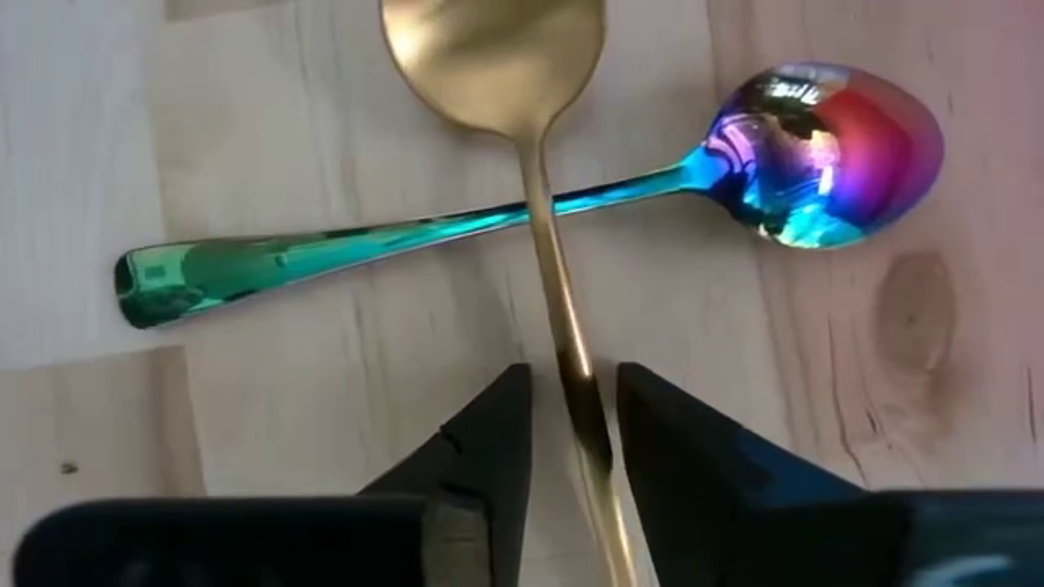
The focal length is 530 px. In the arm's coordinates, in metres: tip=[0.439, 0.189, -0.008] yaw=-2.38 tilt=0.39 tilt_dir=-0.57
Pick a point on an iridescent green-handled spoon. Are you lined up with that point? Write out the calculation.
Iridescent green-handled spoon: pixel (818, 160)
Spot straight below the gripper: (583, 384)
Offset right in the image ≈ 0.039 m
Offset up in the image ≈ 0.041 m
Image right, in the arm's axes = (cos(yaw), sin(yaw)) = (cos(-2.38), sin(-2.38)) = (-0.724, -0.690)
Image up, in the arm's axes = (-sin(yaw), cos(yaw)) = (0.690, -0.724)
Move = offset right · image right + offset up · image up = 0.039 · (-0.724, -0.690) + 0.041 · (0.690, -0.724) = (0.000, -0.057) m
Goal = tip + move = (0.439, 0.189) + (0.000, -0.057) = (0.439, 0.132) m
Distance to move = √(0.000² + (-0.057)²) = 0.057 m
Lined up (within 0.02 m)? 0.057 ≥ 0.02, so no
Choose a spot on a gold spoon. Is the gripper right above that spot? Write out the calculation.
Gold spoon: pixel (495, 56)
Spot straight below the gripper: (583, 384)
Offset right in the image ≈ -0.017 m
Offset up in the image ≈ 0.060 m
Image right, in the arm's axes = (cos(yaw), sin(yaw)) = (cos(-2.38), sin(-2.38)) = (-0.724, -0.690)
Image up, in the arm's axes = (-sin(yaw), cos(yaw)) = (0.690, -0.724)
Move = offset right · image right + offset up · image up = -0.017 · (-0.724, -0.690) + 0.060 · (0.690, -0.724) = (0.054, -0.032) m
Goal = tip + move = (0.439, 0.189) + (0.054, -0.032) = (0.493, 0.157) m
Distance to move = √(0.054² + (-0.032)²) = 0.063 m
Lined up (within 0.02 m)? 0.063 ≥ 0.02, so no
